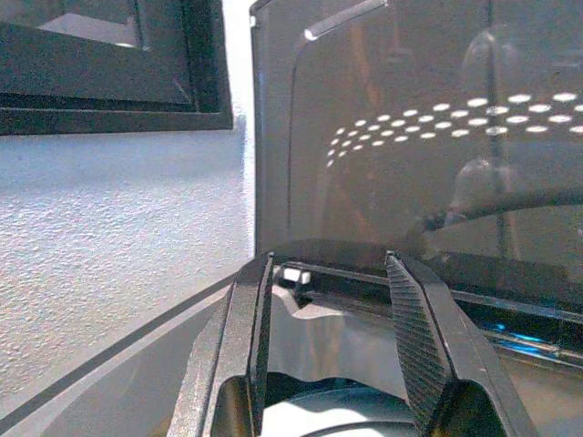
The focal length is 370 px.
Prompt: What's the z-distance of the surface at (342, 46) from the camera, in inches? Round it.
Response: Around 13 in

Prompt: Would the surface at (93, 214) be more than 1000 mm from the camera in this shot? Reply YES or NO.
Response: NO

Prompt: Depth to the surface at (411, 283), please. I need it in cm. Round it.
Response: Around 9 cm

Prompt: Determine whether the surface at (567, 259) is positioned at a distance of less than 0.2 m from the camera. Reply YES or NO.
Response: NO

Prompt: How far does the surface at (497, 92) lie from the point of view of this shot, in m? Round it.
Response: Around 0.26 m

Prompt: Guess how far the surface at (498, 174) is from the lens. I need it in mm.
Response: Around 265 mm

